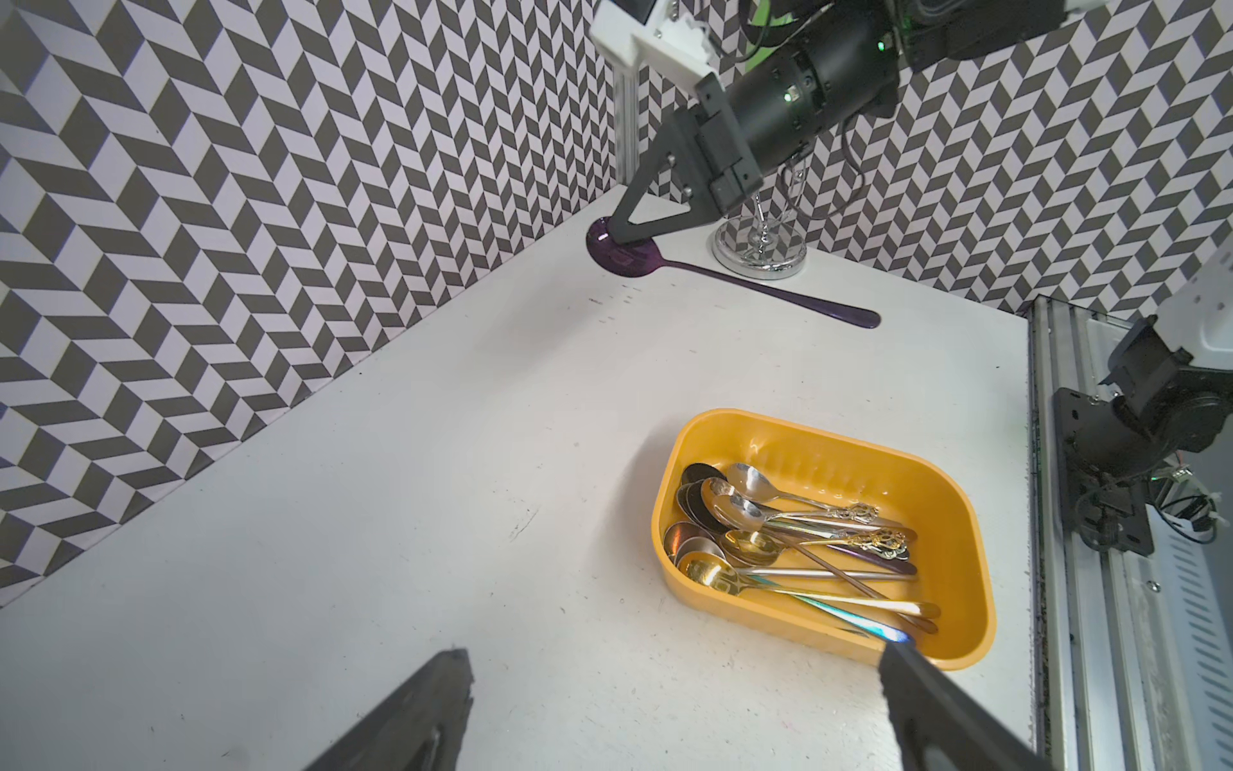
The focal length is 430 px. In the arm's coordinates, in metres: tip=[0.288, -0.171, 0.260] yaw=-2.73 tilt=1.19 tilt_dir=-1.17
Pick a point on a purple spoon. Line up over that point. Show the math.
Purple spoon: at (631, 261)
Where the gripper would land: (638, 761)
Error right in the image ≈ -0.008 m
Error up in the image ≈ 0.264 m
Image right, in the arm's axes = (cos(yaw), sin(yaw)) = (cos(-2.73), sin(-2.73)) = (-0.916, -0.400)
Image up, in the arm's axes = (-sin(yaw), cos(yaw)) = (0.400, -0.916)
Move = error right × image right + error up × image up = -0.008 × (-0.916, -0.400) + 0.264 × (0.400, -0.916) = (0.113, -0.239) m
New position = tip + move = (0.288, -0.171) + (0.113, -0.239) = (0.401, -0.410) m
Length of the move = √(0.113² + (-0.239)²) = 0.264 m
Lined up before moving (within 0.02 m)? 0.264 ≥ 0.02, so no
